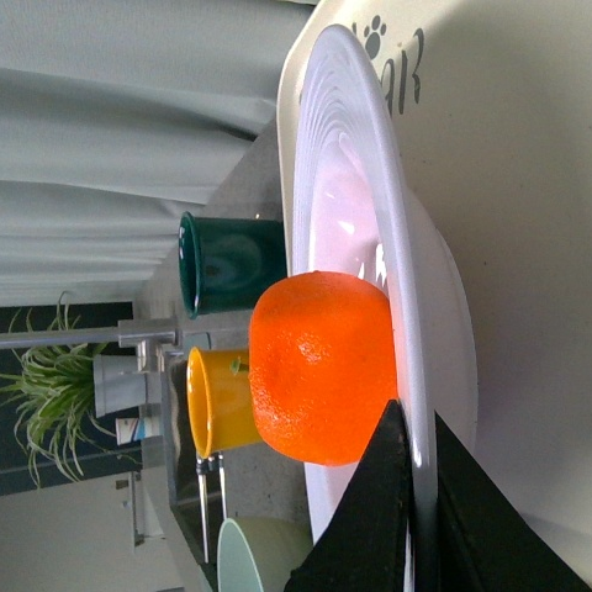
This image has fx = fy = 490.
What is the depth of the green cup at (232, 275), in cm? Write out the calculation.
Real size ≈ 6.5 cm
Opposite edges: (232, 218), (232, 310)
Apparent size = 310 − 218 = 92 px
Distance from the camera = focal length × real size ÷ apparent size = 490 × 6.5 ÷ 92 = 34.6 cm
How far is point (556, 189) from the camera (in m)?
0.144
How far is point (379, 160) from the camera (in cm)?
8.1
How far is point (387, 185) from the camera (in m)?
0.079
